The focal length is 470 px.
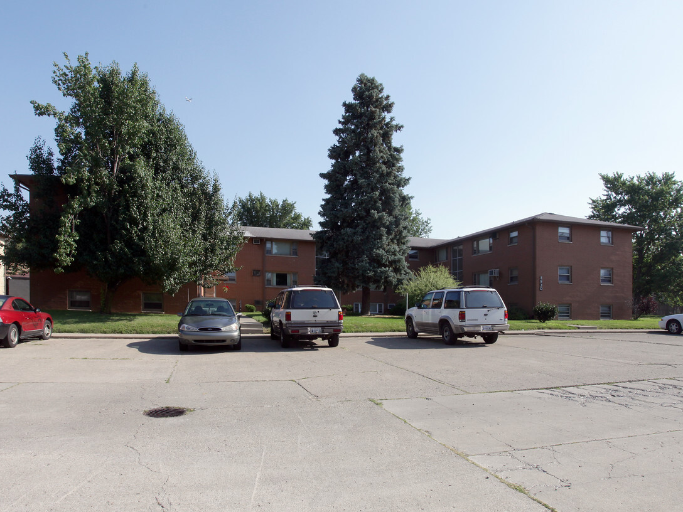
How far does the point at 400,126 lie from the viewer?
96.8 feet

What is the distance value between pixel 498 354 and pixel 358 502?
403 inches

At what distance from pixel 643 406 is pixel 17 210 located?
81.8 ft

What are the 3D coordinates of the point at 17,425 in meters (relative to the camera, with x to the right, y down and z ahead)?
(-4.00, 2.09, 5.68)

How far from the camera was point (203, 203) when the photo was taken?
24.4 metres

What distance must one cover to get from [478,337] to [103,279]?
685 inches

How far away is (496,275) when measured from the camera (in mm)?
33386

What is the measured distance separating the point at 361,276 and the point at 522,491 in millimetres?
23666

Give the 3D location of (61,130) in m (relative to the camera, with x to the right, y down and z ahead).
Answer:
(-12.47, -5.61, 20.58)

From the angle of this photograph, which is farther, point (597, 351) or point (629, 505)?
point (597, 351)

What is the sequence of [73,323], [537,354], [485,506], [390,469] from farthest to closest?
[73,323] → [537,354] → [390,469] → [485,506]

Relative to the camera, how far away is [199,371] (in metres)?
9.98

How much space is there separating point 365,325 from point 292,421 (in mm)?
14127

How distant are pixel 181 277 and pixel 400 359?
13.0 m

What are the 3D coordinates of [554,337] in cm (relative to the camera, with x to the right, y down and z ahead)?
(826, 318, 1846)

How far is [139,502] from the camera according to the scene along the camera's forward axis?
360 centimetres

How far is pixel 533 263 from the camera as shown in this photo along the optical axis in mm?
30124

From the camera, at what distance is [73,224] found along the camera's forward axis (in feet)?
67.8

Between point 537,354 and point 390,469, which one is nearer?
point 390,469

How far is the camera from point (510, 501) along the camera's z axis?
3804 millimetres

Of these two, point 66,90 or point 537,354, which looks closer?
point 537,354

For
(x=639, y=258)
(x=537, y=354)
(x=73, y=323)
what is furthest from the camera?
(x=639, y=258)

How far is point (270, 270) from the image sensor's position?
36.8 metres
